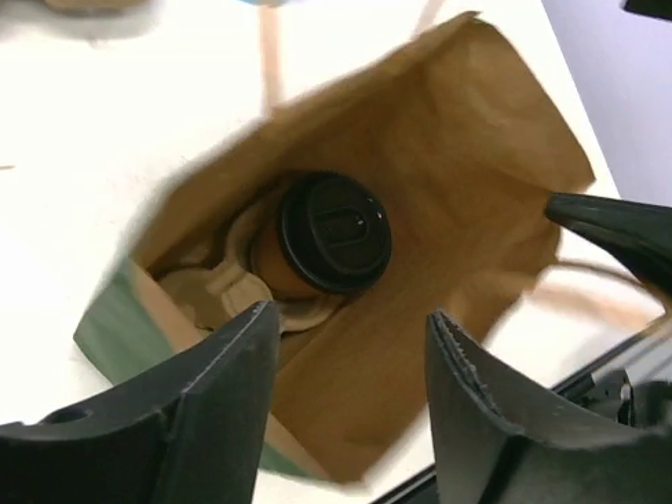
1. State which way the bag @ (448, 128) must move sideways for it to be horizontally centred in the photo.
Left
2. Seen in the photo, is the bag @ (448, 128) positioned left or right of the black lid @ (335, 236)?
Right
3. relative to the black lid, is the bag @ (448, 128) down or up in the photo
Up
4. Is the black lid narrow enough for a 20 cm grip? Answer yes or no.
Yes
